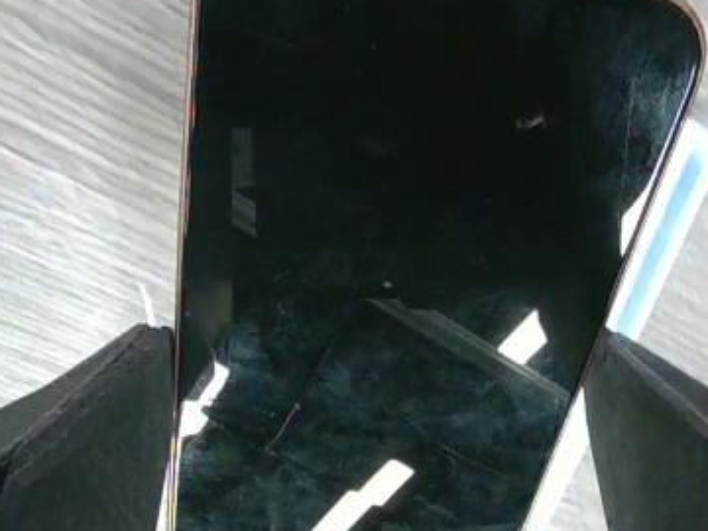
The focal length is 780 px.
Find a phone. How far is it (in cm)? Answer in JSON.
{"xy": [433, 120], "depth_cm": 11.7}
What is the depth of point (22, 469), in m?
0.09
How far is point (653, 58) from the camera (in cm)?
11.5
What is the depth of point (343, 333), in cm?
13.5
